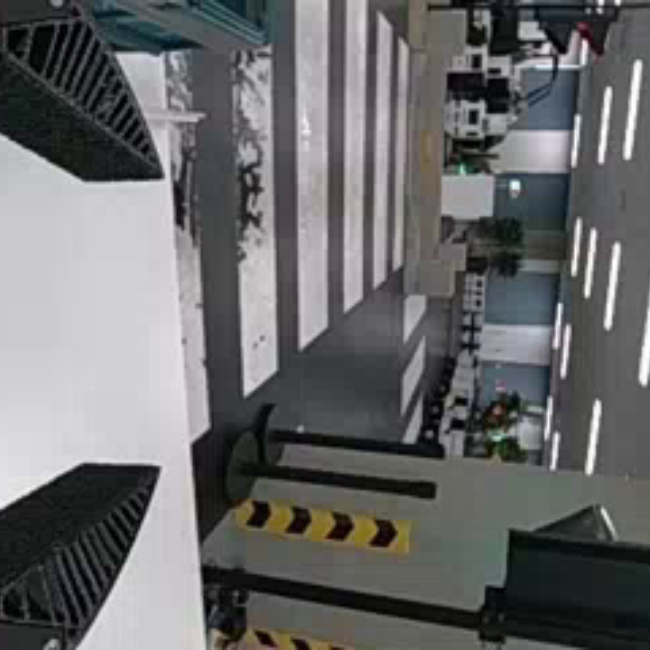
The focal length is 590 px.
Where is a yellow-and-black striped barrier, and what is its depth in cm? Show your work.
Location: (312, 524)
Endpoints: (236, 514), (410, 539)
Apparent size = sqrt((410 - 236)^2 + (539 - 514)^2) = 176 px
True size: about 78.4 cm
Depth = focal length * true size / apparent size = 590 * 78.4 / 176 = 262.8 cm
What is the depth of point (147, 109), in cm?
52.5
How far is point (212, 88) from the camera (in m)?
2.169
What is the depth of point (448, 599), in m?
2.442
